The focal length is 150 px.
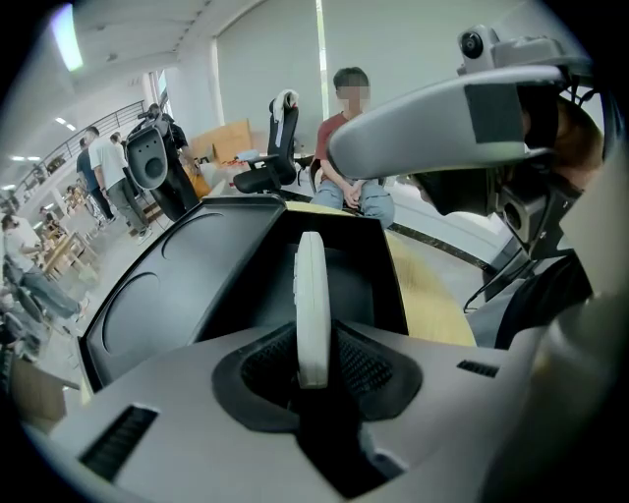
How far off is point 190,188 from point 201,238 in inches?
60.90

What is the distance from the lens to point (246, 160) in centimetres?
137.0

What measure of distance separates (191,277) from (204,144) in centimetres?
356.4

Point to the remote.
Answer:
(313,295)

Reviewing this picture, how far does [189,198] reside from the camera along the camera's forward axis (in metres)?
1.15

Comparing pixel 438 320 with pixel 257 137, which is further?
pixel 257 137

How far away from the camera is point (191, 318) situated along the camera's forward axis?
8.1 centimetres

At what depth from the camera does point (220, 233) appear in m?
0.15

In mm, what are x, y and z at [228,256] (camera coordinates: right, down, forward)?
(-75, 5, 123)

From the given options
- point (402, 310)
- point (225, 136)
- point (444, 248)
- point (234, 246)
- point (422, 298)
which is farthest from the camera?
point (225, 136)

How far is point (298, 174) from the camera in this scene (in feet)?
5.46

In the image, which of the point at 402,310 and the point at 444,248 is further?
the point at 444,248

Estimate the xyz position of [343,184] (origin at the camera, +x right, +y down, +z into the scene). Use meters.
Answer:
(0.200, -0.439, 0.910)

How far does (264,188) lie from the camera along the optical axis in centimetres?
132.0

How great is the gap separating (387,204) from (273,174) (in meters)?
0.94

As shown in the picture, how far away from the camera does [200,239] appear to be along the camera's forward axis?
0.14 metres

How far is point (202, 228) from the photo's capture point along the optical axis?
0.16 meters

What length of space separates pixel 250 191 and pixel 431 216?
5.445 feet
